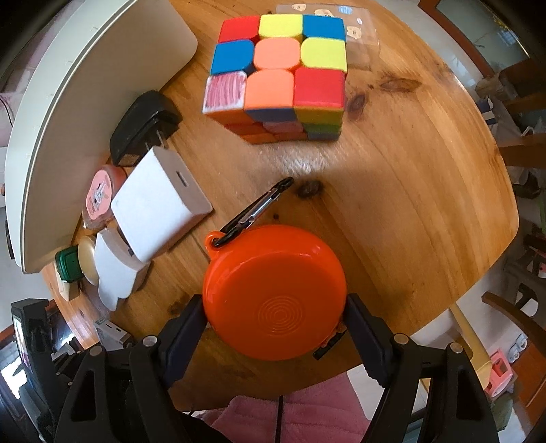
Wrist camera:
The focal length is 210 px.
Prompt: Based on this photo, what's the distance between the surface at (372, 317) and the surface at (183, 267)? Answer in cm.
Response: Approximately 13 centimetres.

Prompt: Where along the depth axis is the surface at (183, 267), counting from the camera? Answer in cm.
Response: About 15 centimetres.

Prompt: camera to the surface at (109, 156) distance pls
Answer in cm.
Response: Depth: 13 centimetres.

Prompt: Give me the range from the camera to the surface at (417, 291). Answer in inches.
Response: It's about 5 inches away.

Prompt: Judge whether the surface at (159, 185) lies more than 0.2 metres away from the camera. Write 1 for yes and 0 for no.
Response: 0

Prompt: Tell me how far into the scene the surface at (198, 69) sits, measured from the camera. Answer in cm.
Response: Approximately 11 centimetres.

